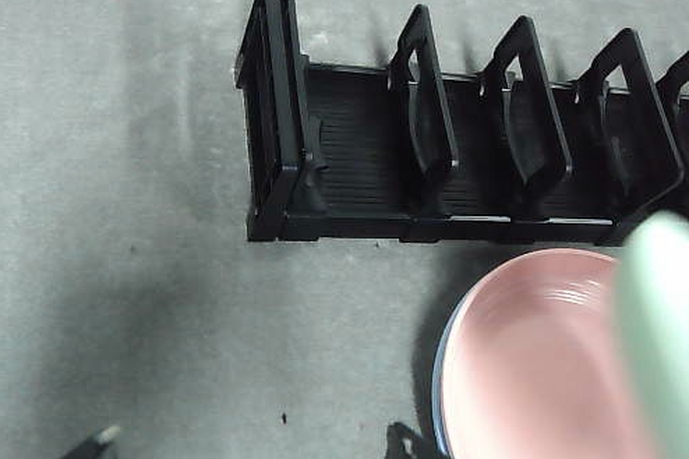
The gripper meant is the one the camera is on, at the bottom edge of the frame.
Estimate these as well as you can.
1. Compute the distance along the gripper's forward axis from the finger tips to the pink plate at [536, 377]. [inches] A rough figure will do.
9 inches
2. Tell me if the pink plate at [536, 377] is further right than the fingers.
yes
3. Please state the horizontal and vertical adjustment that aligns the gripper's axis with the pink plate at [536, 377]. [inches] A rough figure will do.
right by 6 inches; down by 4 inches
